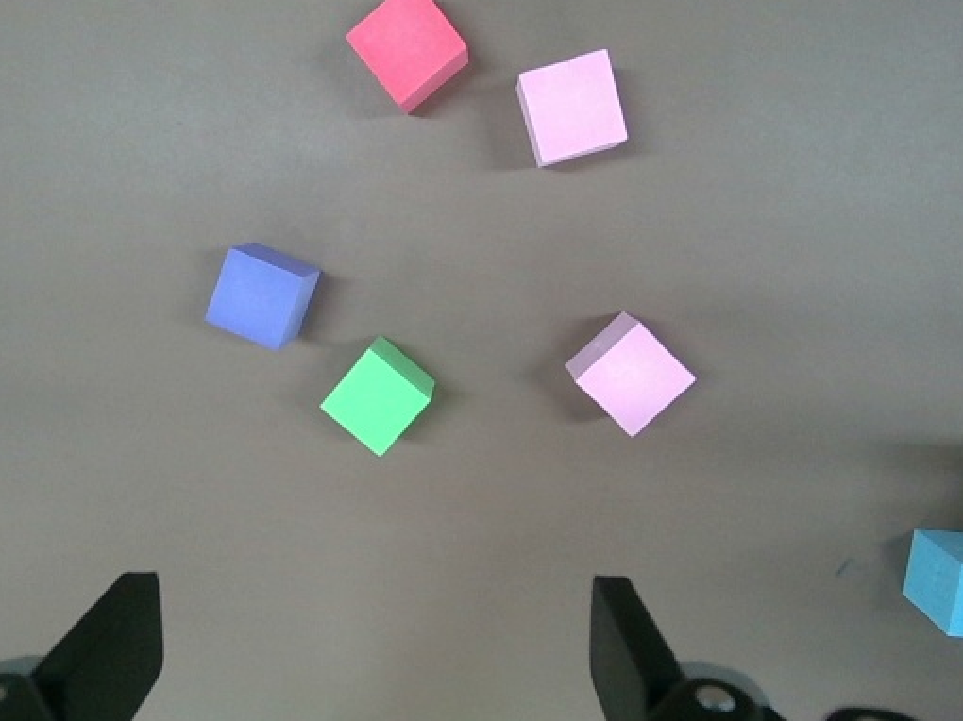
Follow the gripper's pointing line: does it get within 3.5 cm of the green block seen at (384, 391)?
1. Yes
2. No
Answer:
1
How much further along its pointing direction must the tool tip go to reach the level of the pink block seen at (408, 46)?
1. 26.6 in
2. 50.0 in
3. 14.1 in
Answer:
3
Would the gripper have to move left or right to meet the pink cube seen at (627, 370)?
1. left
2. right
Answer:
2
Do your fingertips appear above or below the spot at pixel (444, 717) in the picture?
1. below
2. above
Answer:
2
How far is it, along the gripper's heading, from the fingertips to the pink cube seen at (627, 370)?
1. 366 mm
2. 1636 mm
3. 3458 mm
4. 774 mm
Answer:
1
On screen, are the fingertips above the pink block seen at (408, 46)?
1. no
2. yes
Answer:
1
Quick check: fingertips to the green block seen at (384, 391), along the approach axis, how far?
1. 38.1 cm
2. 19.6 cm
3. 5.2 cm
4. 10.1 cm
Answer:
1
